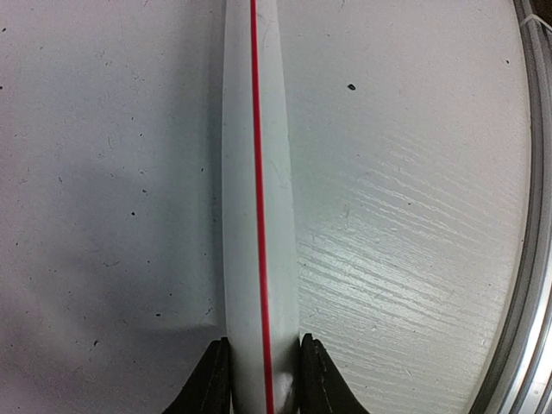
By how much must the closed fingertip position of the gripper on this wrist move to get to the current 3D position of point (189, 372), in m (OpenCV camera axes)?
(-0.032, 0.017, 0.008)

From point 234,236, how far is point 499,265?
0.442 ft

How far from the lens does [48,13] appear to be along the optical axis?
136 mm

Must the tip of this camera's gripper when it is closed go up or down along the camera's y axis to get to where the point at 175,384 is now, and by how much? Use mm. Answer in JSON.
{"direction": "down", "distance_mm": 23}

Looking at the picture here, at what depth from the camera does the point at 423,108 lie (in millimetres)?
132

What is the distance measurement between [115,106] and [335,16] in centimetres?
12.8

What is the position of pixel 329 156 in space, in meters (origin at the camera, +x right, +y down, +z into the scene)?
(0.026, -0.019, 0.123)

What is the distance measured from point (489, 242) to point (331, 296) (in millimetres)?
89

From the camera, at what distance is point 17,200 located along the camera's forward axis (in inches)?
4.35

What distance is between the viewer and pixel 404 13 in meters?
0.147

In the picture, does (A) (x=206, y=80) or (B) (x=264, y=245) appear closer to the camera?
(B) (x=264, y=245)

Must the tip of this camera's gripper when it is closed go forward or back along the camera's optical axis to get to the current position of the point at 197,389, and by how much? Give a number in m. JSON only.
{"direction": "back", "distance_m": 0.031}

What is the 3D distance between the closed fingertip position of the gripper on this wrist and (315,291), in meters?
0.030

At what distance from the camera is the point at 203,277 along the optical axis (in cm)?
11.0

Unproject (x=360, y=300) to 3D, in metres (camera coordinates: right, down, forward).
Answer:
(0.038, 0.040, 0.111)

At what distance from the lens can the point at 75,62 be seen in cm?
12.7

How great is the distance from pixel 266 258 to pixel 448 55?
0.161m

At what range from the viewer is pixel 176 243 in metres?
0.112

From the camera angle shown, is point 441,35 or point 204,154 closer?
point 204,154

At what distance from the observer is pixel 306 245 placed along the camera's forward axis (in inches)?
4.52

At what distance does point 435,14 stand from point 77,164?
0.234m

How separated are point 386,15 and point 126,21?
15.5 cm

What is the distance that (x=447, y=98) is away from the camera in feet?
0.441

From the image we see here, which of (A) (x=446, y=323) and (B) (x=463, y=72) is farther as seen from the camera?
(B) (x=463, y=72)

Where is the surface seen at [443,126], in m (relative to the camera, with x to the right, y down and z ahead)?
(0.091, -0.039, 0.131)
